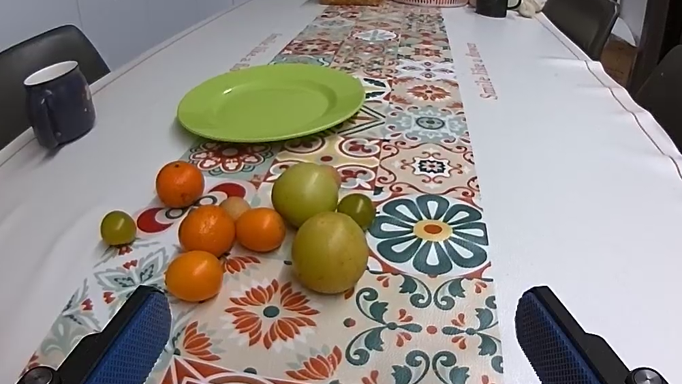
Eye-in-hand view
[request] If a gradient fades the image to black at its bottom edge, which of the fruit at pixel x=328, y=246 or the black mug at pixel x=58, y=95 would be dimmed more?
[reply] the fruit
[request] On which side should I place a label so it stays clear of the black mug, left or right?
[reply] right
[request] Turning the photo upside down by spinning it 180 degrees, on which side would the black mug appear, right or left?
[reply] right
